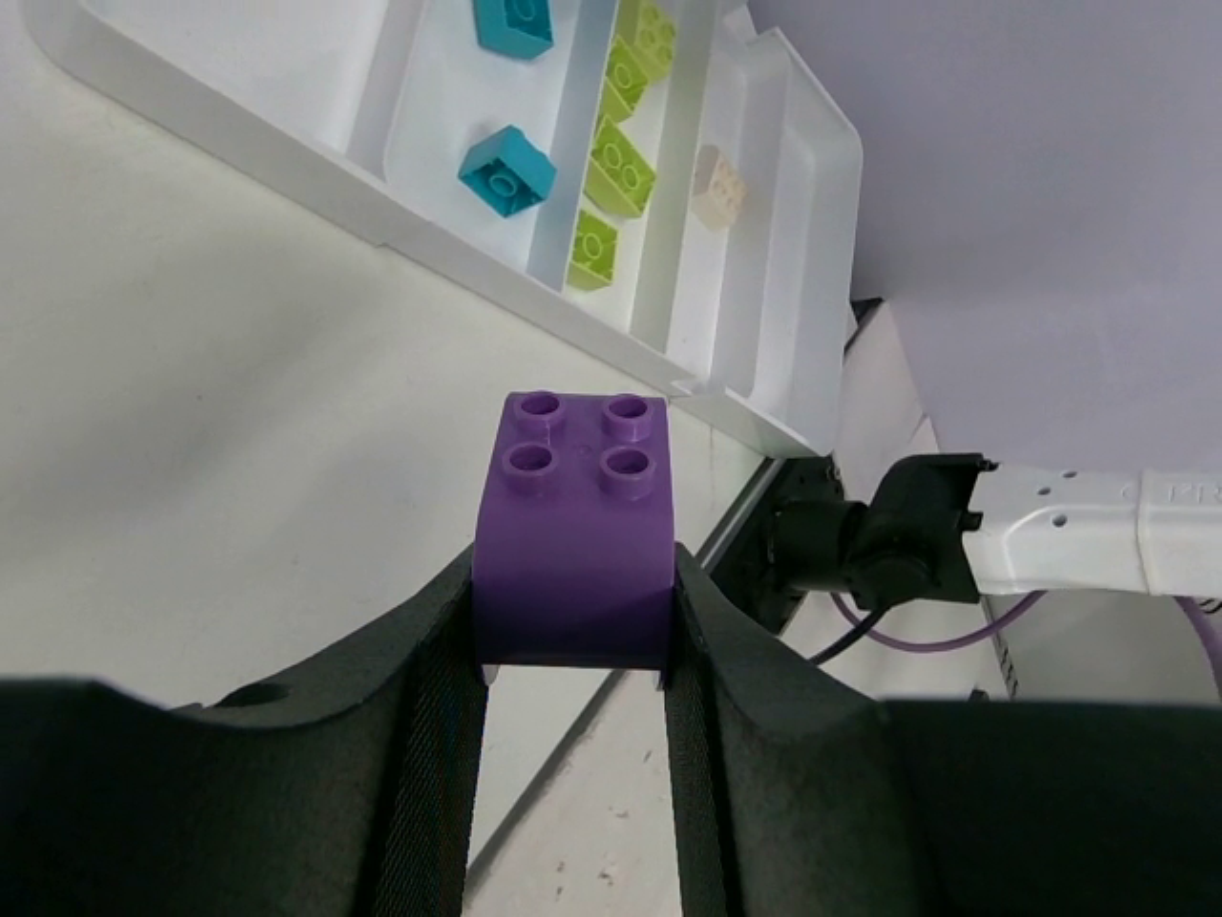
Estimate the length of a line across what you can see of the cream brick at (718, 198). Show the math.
Actual size: about 4.7 cm
Edges: (715, 230), (723, 154)
Size in the image = sqrt((723 - 715)^2 + (230 - 154)^2) = 76 px
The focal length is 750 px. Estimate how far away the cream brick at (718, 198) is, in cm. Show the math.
Distance from the camera = focal length * actual size / size in the image = 750 * 4.7 / 76 = 46.4 cm
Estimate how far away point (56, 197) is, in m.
0.240
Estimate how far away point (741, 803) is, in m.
0.055
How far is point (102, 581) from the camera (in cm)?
24.5
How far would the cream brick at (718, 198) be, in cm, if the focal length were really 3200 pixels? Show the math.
Distance from the camera = focal length * actual size / size in the image = 3200 * 4.7 / 76 = 197.9 cm
